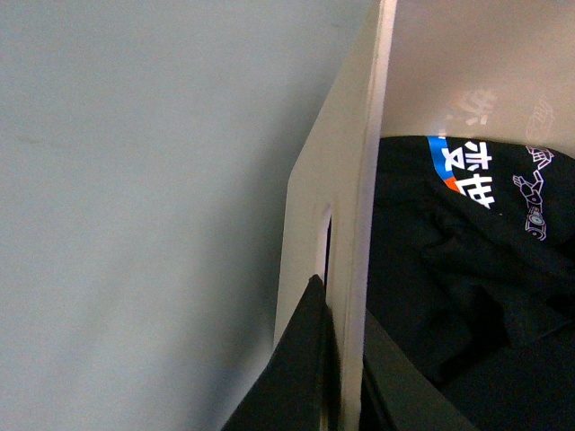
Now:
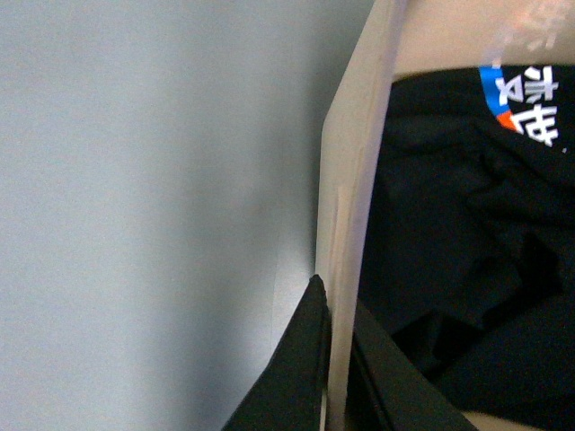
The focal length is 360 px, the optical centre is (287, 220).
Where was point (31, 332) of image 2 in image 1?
out of view
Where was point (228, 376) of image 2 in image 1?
out of view
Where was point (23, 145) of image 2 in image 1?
out of view
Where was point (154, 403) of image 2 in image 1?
out of view
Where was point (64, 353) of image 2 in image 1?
out of view
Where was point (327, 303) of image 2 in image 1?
on the gripper
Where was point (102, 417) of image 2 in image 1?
out of view
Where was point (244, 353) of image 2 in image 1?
out of view
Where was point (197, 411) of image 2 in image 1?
out of view
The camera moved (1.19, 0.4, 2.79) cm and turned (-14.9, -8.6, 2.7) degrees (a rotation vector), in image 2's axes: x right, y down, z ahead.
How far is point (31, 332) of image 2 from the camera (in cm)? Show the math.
Same point in image 1: out of view, so can't triangulate
Depth by eye ≈ 31.1 cm
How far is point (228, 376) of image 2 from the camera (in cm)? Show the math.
Same point in image 1: out of view, so can't triangulate
Depth by eye ≈ 30.9 cm
